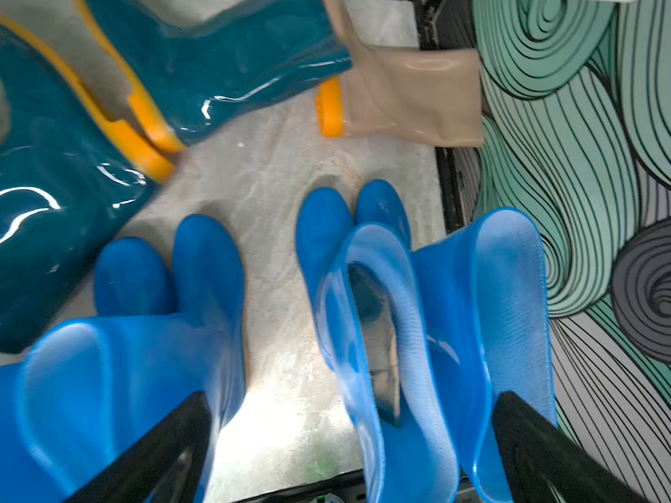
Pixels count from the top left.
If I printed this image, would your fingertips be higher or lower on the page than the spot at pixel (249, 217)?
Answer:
lower
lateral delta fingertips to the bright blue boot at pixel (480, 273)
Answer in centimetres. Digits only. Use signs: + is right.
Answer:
+8.1
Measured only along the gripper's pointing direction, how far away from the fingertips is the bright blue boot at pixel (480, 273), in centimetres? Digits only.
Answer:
9.0
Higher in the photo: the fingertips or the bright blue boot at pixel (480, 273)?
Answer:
the bright blue boot at pixel (480, 273)
